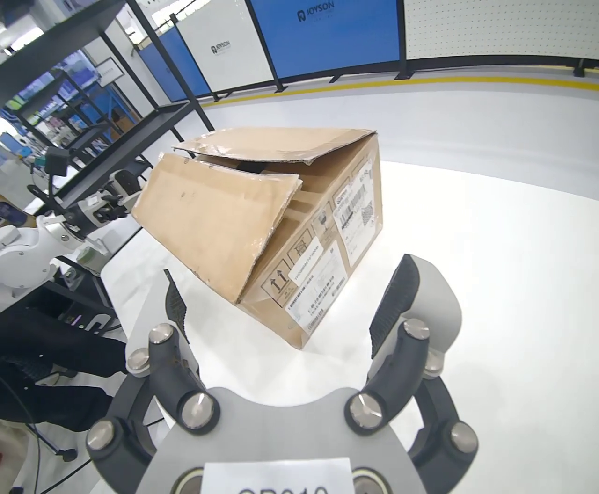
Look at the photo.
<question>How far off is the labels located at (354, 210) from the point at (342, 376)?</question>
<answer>201 mm</answer>
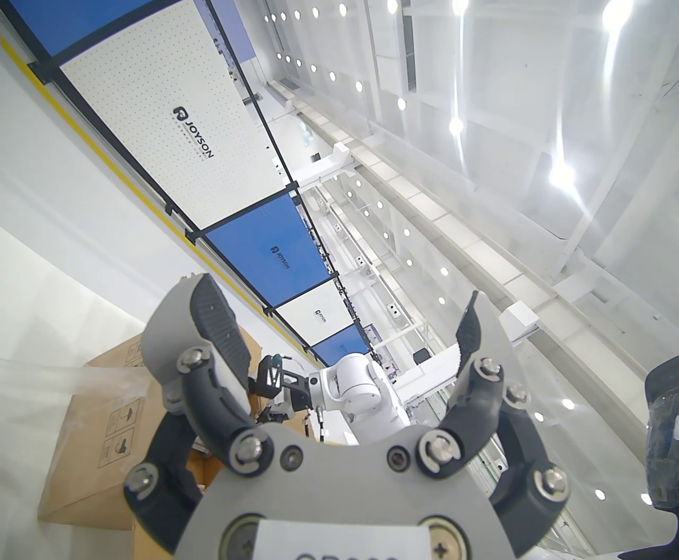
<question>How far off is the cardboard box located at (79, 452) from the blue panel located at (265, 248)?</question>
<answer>2844 mm</answer>
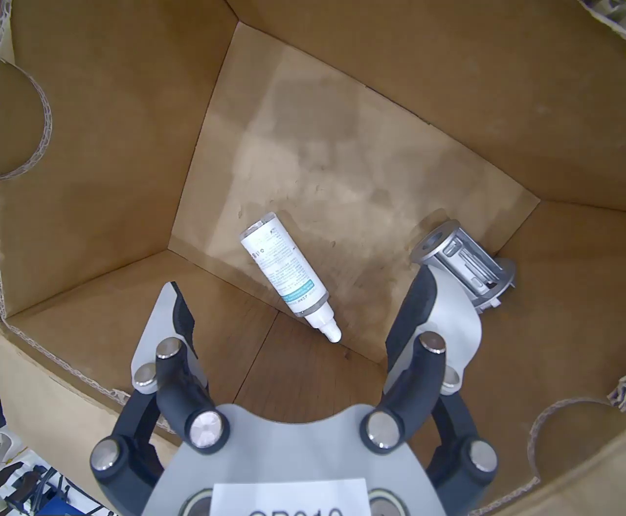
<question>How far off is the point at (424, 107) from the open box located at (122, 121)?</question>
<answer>201 mm</answer>
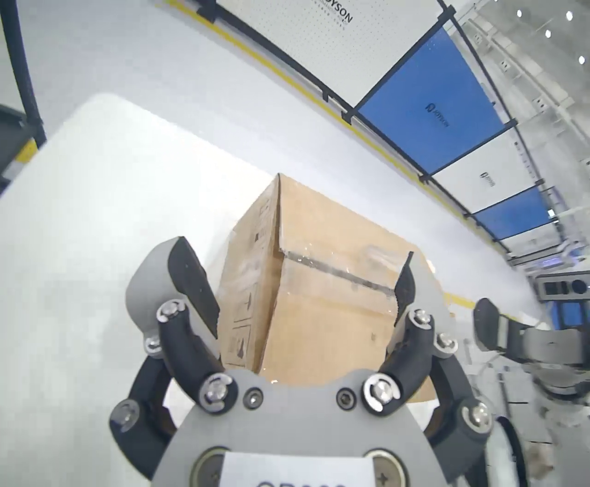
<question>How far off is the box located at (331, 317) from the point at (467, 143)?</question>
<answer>3404 mm</answer>
